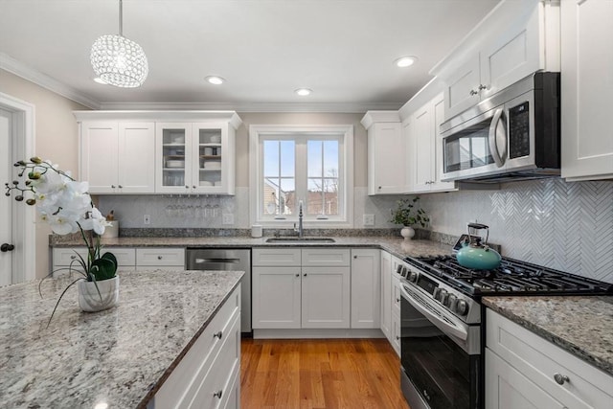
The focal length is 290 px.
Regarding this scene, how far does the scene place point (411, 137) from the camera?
2.80 metres

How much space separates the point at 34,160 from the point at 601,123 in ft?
6.17

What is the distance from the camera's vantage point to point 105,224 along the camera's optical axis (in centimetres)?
101

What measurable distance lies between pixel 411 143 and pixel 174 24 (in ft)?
7.14

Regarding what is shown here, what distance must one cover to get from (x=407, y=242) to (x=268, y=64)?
2071mm

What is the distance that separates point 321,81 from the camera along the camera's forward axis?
2754mm

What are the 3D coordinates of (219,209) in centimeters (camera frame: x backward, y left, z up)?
(-335, 101, -6)

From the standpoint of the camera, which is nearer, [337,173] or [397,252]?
[397,252]

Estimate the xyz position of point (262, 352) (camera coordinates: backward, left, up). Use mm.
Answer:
(-2580, 391, -1331)

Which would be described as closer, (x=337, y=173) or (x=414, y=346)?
(x=414, y=346)

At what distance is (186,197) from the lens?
3.34 meters

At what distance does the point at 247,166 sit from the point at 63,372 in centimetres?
285

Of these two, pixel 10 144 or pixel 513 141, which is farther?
pixel 10 144

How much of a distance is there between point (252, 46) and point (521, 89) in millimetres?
1750

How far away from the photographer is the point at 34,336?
0.84 meters

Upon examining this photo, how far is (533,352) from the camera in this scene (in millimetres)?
1007

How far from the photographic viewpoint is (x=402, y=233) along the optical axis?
3.04 m

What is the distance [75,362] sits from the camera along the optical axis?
0.71 meters

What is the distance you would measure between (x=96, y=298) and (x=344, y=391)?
5.75 feet

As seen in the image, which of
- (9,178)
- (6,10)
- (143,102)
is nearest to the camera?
(6,10)

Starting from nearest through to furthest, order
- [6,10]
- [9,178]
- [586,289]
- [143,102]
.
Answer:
[586,289] → [6,10] → [9,178] → [143,102]

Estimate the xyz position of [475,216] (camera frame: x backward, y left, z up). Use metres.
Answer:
(-2.34, -1.37, -0.10)

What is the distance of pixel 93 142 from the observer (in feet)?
10.0
